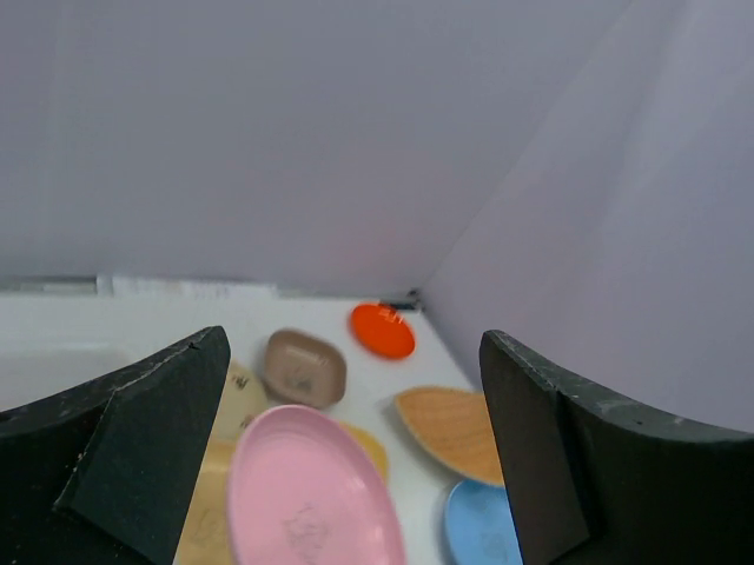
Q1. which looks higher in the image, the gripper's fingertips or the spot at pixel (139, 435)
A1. the gripper's fingertips

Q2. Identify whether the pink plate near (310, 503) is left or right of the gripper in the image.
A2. left

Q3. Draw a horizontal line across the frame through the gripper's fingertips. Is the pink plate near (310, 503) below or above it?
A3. below

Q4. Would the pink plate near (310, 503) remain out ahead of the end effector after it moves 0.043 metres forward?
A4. no

